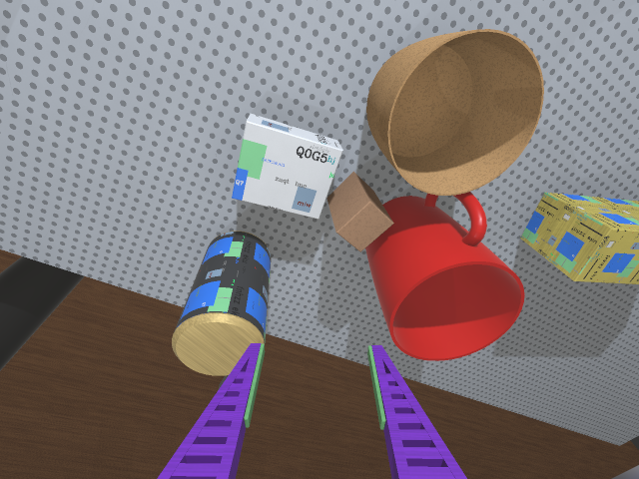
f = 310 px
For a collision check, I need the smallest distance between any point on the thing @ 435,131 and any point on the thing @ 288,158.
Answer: 0.026 meters.
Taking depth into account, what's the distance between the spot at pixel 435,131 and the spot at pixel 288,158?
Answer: 0.134 meters.
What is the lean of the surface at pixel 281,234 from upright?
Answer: 90°.
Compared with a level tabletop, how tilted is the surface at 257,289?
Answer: 90°.
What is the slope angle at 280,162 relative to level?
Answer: 0°.
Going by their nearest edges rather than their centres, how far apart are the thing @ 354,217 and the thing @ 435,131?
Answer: 0.029 meters.
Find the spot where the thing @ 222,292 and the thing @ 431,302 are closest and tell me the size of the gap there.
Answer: 0.093 meters.
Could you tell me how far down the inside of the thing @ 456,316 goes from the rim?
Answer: 0.122 meters.
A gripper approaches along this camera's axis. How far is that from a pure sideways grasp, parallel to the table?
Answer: 58°.
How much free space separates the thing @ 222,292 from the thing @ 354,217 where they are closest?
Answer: 0.079 meters.
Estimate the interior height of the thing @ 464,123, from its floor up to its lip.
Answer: 0.077 meters.
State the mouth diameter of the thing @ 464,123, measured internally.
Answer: 0.096 meters.
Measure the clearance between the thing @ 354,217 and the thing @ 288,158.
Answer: 0.008 meters.
